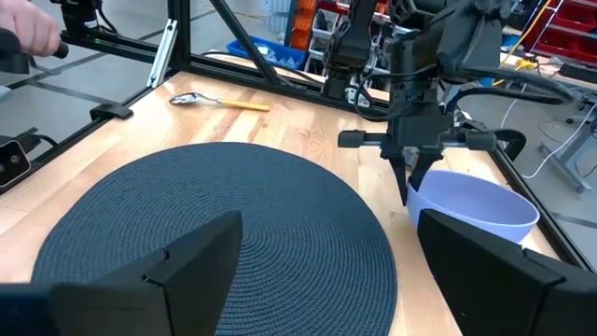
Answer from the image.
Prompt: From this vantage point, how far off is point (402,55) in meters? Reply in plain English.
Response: Its depth is about 0.35 m.

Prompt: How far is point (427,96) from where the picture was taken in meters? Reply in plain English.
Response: Looks like 0.34 m.

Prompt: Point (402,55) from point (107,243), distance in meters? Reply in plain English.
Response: About 0.38 m apart.

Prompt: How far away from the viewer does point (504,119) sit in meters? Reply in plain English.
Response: The camera is 3.20 m from point (504,119).

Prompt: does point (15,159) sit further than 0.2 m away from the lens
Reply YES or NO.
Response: YES.

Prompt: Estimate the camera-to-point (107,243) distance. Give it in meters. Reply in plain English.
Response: About 0.31 m from the camera.

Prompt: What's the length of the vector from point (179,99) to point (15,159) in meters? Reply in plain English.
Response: The distance is about 0.28 m.

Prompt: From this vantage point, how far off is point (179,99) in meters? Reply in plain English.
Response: Maybe 0.57 m.

